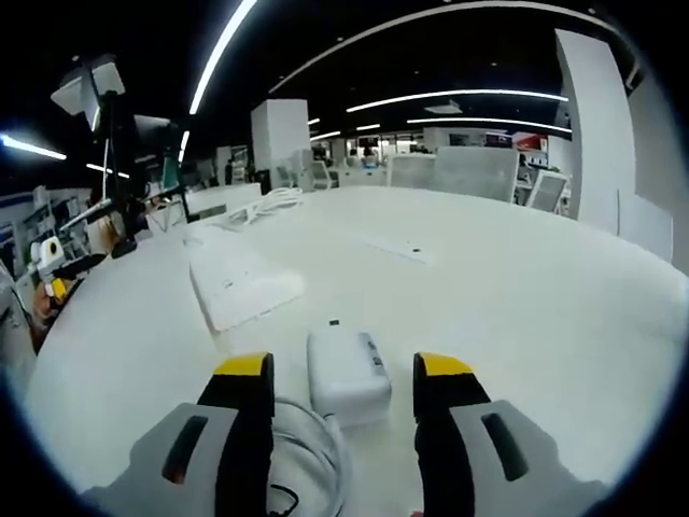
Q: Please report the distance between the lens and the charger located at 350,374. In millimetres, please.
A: 90 mm.
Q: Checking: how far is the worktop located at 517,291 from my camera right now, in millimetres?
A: 190 mm.
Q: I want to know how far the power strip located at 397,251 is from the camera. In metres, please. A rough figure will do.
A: 0.30 m.
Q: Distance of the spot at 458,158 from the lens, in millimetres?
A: 868 mm.
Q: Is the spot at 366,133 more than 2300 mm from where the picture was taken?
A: Yes.
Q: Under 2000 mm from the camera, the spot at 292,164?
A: No.
